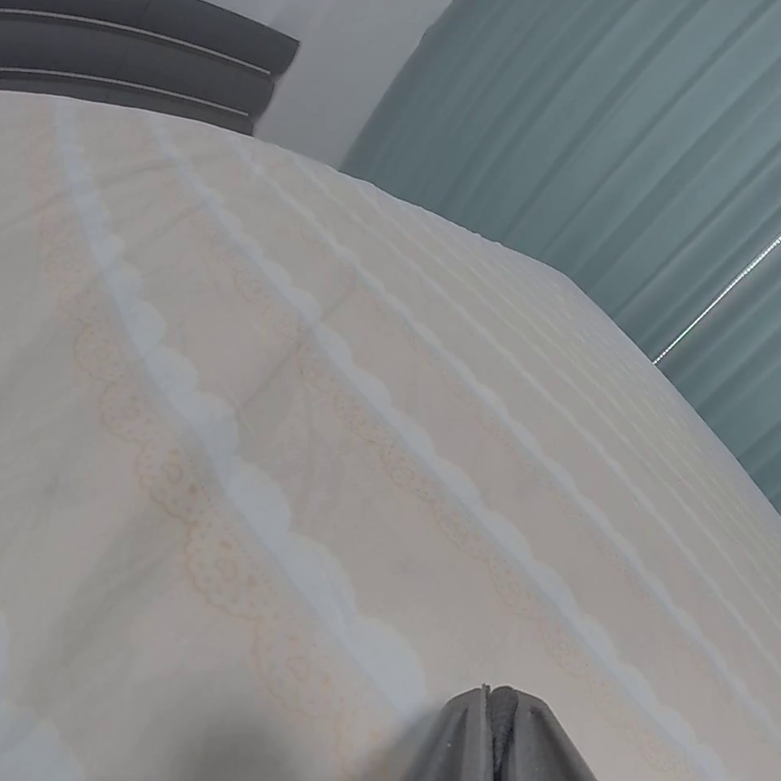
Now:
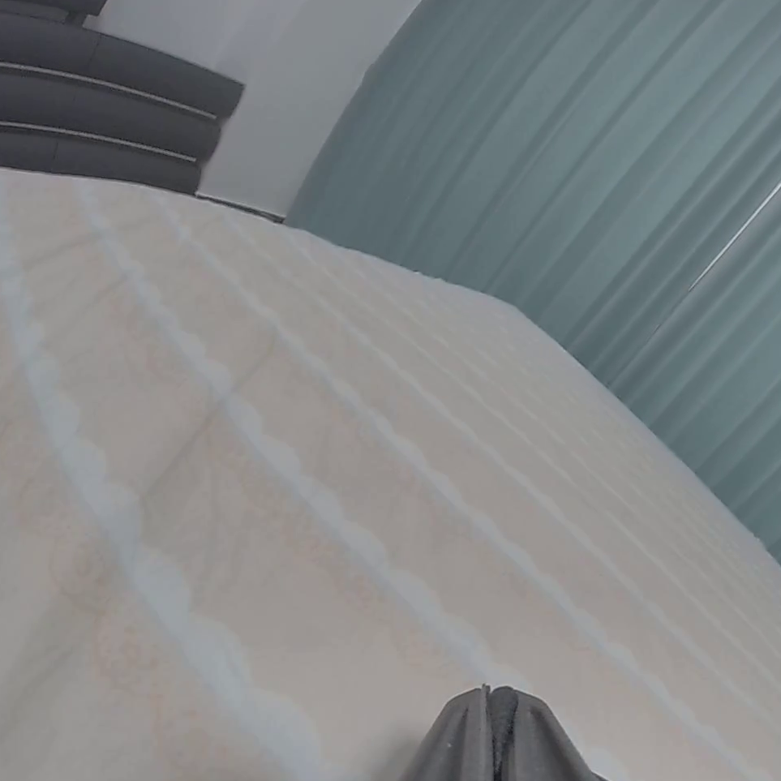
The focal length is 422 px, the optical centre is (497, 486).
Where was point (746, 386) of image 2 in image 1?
out of view
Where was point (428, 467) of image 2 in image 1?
[508, 417]
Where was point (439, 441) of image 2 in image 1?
[515, 394]
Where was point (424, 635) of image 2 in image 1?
[517, 577]
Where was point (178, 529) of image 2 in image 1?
[275, 446]
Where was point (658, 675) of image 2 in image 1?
[716, 646]
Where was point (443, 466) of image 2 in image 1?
[521, 418]
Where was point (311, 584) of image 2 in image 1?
[410, 515]
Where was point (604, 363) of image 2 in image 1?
[649, 342]
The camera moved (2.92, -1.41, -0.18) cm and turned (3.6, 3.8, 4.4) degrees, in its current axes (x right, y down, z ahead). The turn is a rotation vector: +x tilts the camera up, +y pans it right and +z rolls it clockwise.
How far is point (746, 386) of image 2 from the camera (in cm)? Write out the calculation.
Same point in image 1: out of view, so can't triangulate
Estimated depth ≈ 118.1 cm
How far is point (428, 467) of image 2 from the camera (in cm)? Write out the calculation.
Same point in image 1: (508, 417)
Lens distortion: small
With the camera's turn undone = (508, 417) rotated by (-3.6, -3.8, -4.4) degrees = (476, 444)
Disparity in x = 476 − 428 = 48 px
Pixels from centre = 476 − 497 = -21 px
Depth = (focal length × move right − pixels from centre × move ahead) ÷ disparity = (422 × 2.92 − (-21) × (-0.18)) ÷ 48 = (1232.24 − 3.78) ÷ 48 = 1228.46 ÷ 48 = 25.6 cm
